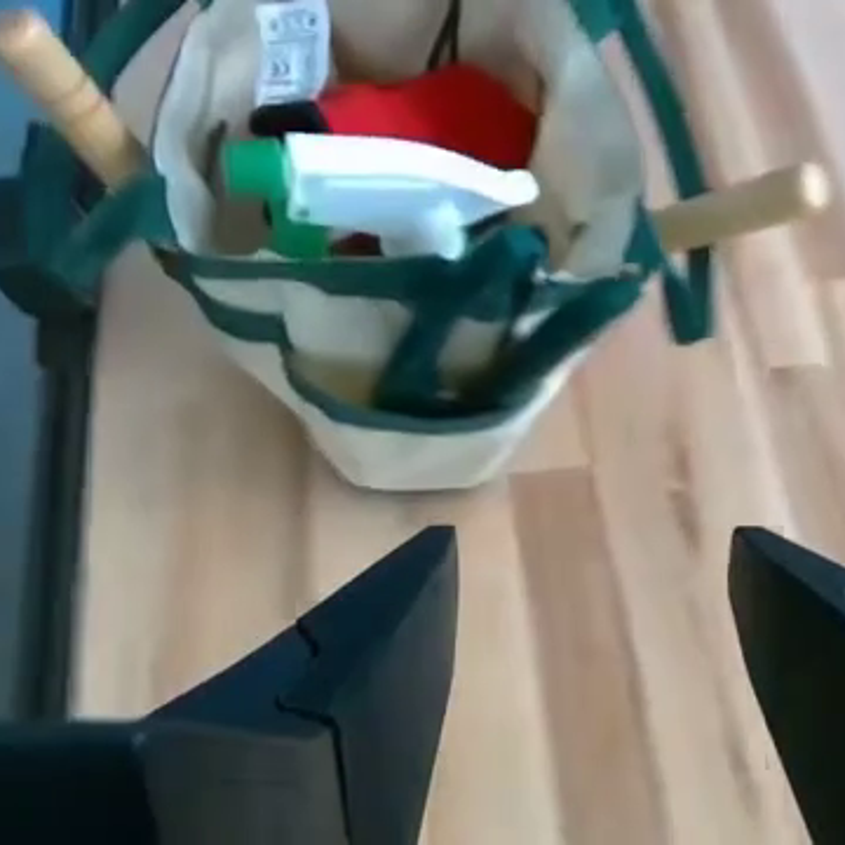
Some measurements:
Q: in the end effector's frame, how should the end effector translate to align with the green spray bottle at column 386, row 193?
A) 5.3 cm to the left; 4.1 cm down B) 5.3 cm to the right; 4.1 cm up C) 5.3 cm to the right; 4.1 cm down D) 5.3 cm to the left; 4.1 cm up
D
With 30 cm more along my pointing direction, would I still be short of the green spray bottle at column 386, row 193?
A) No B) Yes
A
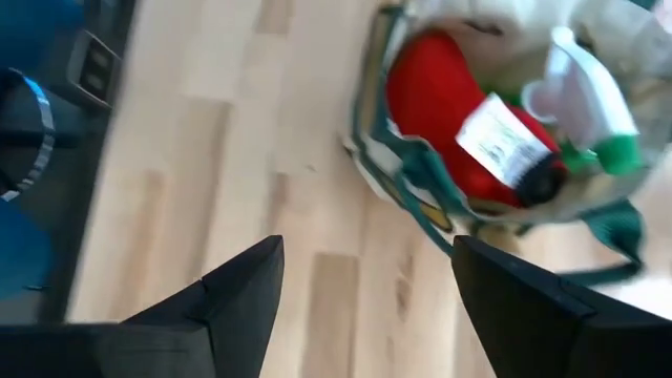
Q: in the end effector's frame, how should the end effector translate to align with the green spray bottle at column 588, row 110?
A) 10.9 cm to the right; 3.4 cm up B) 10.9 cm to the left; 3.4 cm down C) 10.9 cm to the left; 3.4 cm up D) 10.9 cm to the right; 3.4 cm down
A
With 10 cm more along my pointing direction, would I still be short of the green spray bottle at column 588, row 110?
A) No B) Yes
A
